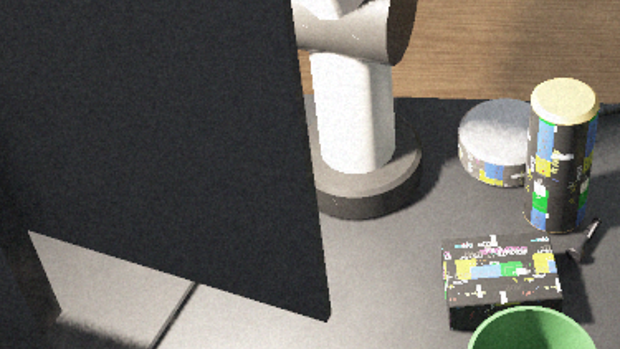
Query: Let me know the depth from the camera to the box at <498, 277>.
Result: approximately 0.771 meters
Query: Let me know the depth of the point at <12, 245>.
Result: approximately 0.739 meters
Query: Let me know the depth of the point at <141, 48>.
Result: approximately 0.553 meters
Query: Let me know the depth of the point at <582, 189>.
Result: approximately 0.798 meters
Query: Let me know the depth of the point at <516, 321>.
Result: approximately 0.698 meters
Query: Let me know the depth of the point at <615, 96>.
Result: approximately 1.847 meters
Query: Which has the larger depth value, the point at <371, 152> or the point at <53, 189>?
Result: the point at <371, 152>
